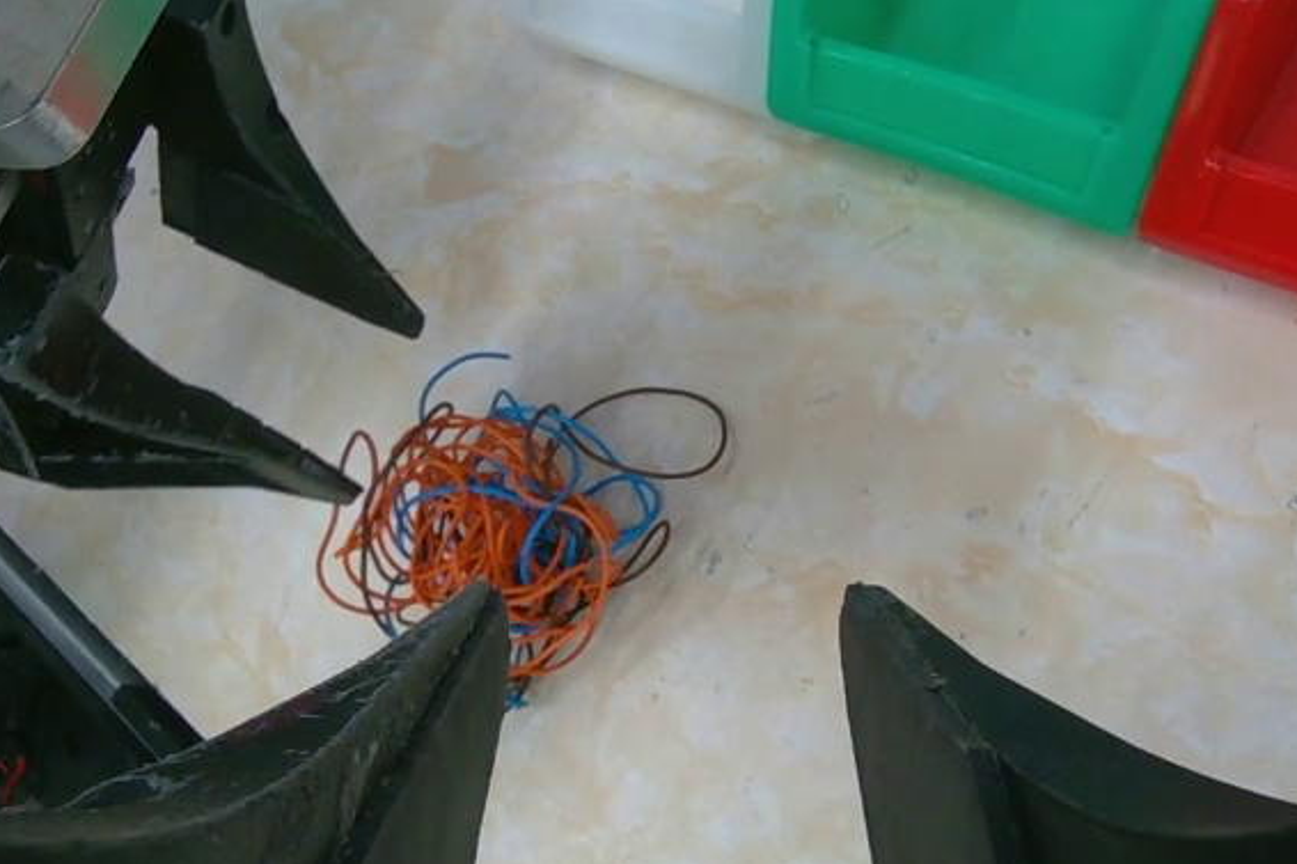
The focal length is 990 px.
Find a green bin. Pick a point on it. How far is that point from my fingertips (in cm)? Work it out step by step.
Where the fingertips would meet: pixel (677, 600), depth ~ 14.9 cm
Green bin: pixel (984, 26), depth ~ 32.8 cm
Forward = object depth - fingertip depth = 32.8 - 14.9 = 17.9 cm
Right of the fingertips ~ 9.7 cm
Down from the fingertips ~ -16.6 cm
Distance = sqrt(forward**2 + right**2 + down**2) = sqrt(17.9**2 + 9.7**2 + (-16.6)**2) = 26.3 cm
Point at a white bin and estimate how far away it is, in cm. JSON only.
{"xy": [645, 3], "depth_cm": 32.8}
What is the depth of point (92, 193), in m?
0.219
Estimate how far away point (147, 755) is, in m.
0.390
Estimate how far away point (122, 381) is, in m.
0.210
